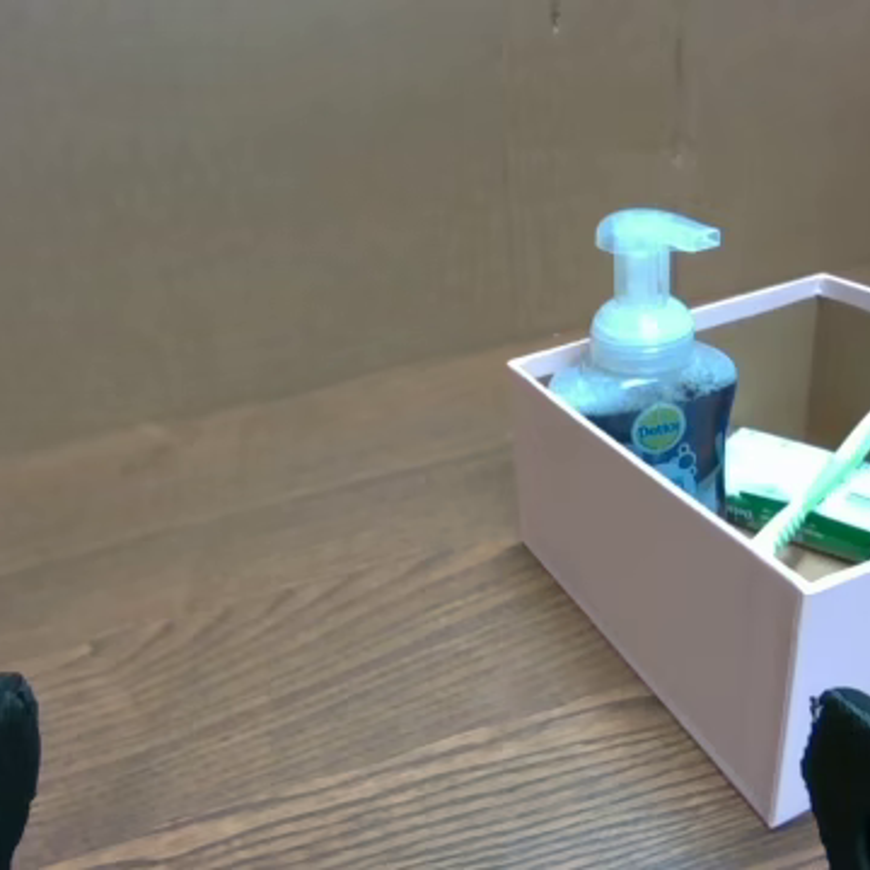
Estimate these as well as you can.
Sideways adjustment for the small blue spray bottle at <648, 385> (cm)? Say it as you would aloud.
nine centimetres to the right
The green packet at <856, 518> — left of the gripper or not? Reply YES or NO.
NO
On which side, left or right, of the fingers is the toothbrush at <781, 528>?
right
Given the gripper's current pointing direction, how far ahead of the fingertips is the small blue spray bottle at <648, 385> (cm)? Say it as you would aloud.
twenty-three centimetres
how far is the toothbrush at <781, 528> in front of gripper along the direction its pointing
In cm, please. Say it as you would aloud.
twenty-two centimetres
